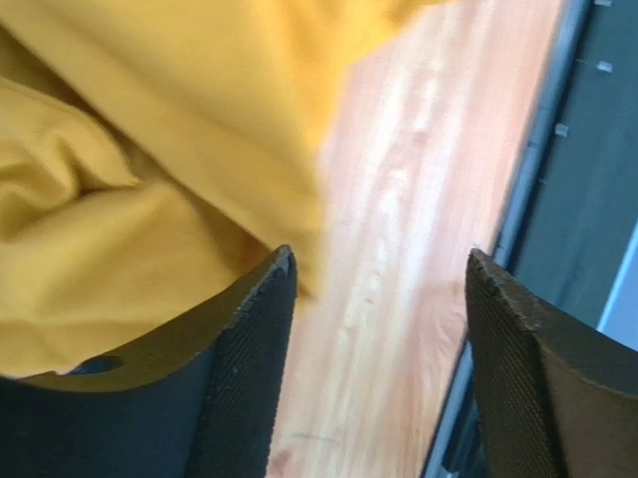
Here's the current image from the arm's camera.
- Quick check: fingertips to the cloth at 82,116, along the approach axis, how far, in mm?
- 51 millimetres.
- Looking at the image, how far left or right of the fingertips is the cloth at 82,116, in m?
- Left: 0.096 metres.
